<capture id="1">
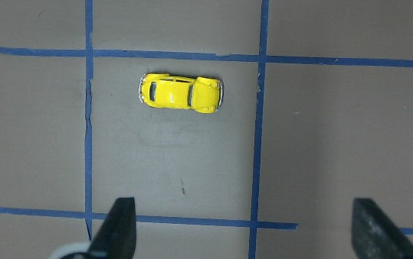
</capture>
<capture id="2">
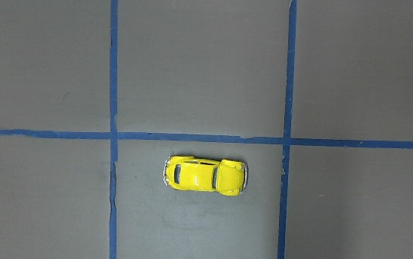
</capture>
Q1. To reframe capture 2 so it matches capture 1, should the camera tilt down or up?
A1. down

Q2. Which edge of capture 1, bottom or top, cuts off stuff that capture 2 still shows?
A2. top

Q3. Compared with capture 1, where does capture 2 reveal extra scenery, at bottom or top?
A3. top

